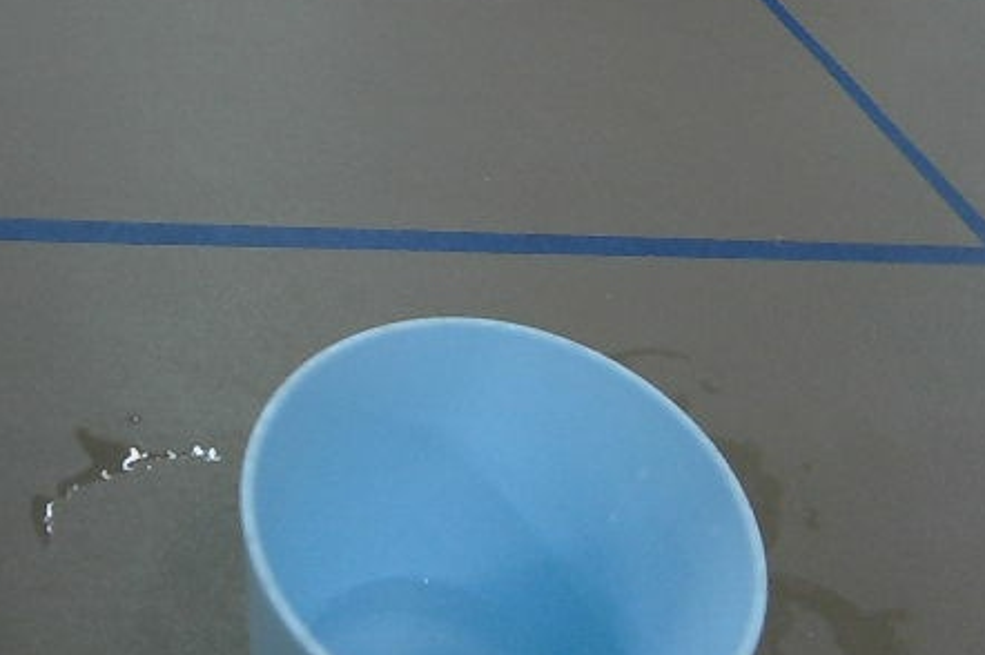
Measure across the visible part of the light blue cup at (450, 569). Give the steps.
True size ~ 7.3 cm
Edge pixels: (248, 569), (765, 569)
Apparent size = 765 - 248 = 517 px
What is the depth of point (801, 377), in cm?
31.1
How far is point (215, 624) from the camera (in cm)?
21.8
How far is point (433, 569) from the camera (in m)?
0.211
